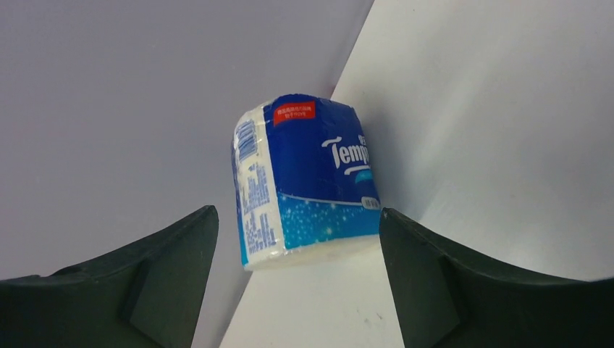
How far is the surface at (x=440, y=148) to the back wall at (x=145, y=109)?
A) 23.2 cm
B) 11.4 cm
A
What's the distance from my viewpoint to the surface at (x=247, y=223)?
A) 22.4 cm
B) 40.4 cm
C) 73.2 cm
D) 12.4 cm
A
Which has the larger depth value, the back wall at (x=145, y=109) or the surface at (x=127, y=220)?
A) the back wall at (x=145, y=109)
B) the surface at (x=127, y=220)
B
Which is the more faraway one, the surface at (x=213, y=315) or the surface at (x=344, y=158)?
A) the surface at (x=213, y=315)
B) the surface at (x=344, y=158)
A
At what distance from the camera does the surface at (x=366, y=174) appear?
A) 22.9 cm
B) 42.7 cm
A
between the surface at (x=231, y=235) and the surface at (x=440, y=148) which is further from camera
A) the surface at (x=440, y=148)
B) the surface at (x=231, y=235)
B
